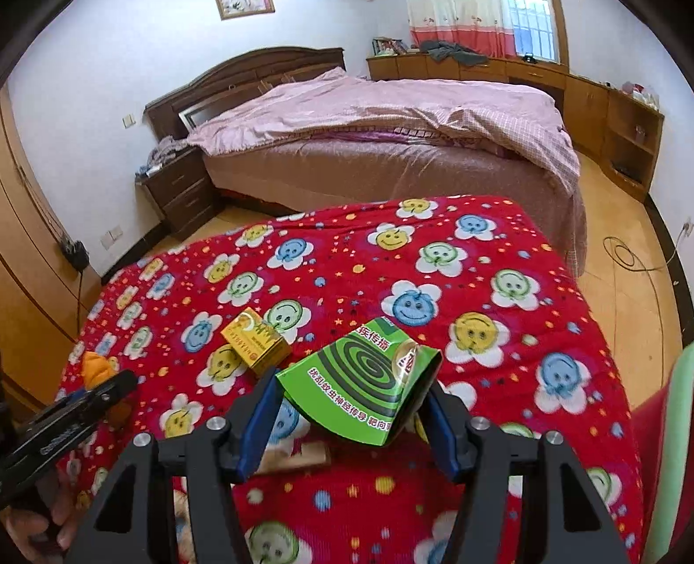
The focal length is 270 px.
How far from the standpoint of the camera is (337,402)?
0.102 m

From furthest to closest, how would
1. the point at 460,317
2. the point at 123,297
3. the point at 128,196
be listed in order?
1. the point at 128,196
2. the point at 123,297
3. the point at 460,317

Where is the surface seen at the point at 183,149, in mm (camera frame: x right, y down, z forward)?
(-1012, -850, 1326)

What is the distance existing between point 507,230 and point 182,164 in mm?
1737

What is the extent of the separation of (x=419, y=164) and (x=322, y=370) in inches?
27.57

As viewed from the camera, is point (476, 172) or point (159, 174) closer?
point (476, 172)

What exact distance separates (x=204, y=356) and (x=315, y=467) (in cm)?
11.4

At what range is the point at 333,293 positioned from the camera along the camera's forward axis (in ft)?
0.620

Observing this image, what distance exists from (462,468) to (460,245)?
17.4 centimetres

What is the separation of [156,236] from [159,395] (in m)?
2.002

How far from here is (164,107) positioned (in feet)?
4.161

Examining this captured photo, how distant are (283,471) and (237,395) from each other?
0.190 feet

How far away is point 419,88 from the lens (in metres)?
1.248

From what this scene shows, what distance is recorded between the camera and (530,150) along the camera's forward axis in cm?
46.0

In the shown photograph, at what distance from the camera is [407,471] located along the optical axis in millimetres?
100

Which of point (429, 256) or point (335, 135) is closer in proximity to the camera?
point (429, 256)

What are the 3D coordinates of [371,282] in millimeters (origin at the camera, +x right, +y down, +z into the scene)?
(17, 1, 189)

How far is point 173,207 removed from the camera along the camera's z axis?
1405 mm

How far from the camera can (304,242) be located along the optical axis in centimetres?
23.9

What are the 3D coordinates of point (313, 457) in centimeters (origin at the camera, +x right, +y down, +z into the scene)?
(-1.6, 8.0, 10.5)

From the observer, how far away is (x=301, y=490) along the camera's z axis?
0.331 ft

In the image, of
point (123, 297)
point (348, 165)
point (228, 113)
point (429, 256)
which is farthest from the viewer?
point (228, 113)
